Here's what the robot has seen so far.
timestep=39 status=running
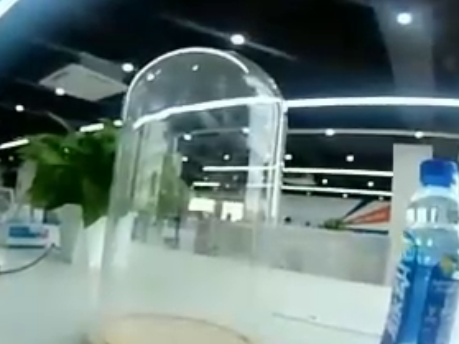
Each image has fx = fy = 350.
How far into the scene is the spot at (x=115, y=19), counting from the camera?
10.0 ft

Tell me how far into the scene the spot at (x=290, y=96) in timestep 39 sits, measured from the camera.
13.8 ft

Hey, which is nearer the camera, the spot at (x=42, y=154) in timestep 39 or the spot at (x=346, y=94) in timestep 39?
the spot at (x=42, y=154) in timestep 39

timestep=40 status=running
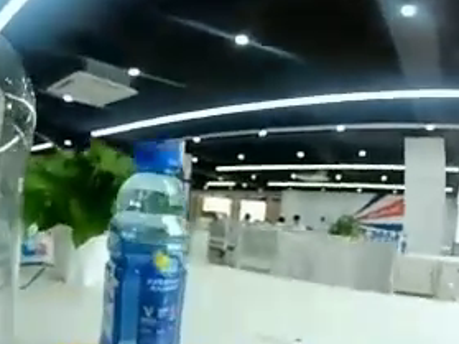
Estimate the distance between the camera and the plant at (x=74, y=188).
2.1 ft

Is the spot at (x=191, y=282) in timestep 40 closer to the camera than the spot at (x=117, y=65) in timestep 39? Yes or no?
yes

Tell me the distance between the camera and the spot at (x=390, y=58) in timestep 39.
10.8 ft

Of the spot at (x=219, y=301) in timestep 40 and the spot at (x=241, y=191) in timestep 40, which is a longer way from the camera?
the spot at (x=241, y=191) in timestep 40

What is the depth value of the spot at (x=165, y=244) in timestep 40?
0.9 ft

